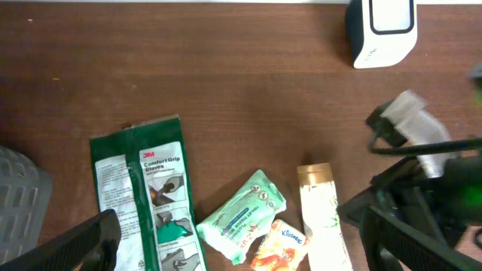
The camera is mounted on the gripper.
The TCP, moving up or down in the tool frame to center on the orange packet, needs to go 212mm down.
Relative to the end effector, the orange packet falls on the right.
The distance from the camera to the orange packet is 324mm.
